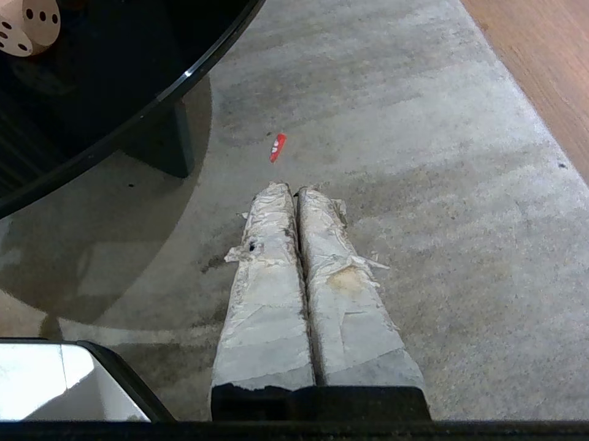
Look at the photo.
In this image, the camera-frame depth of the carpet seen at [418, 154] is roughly 0.784 m.
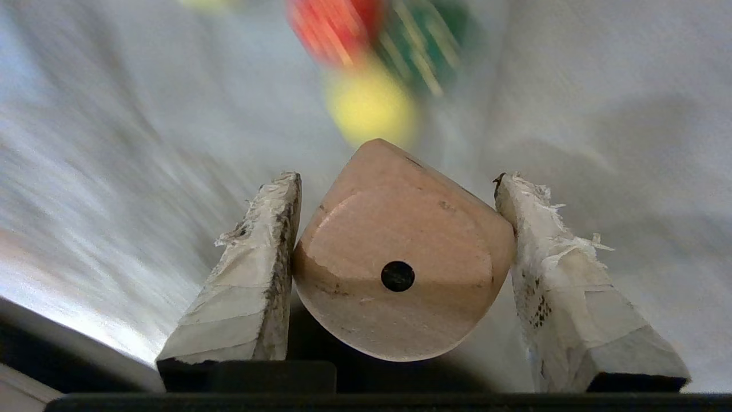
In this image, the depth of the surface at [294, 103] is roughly 0.351 m.
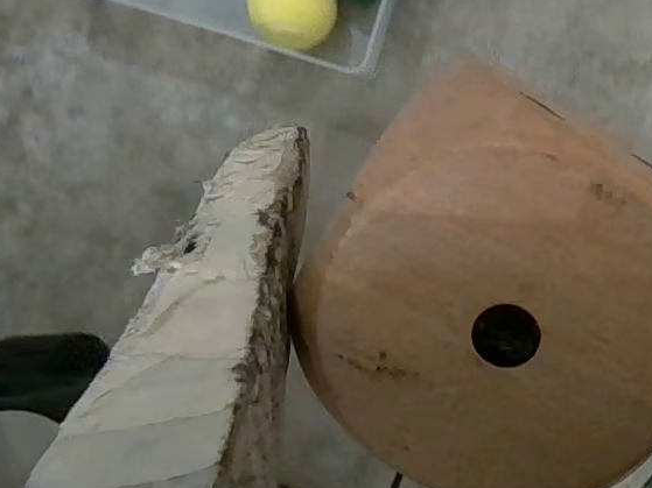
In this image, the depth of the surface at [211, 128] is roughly 0.620 m.
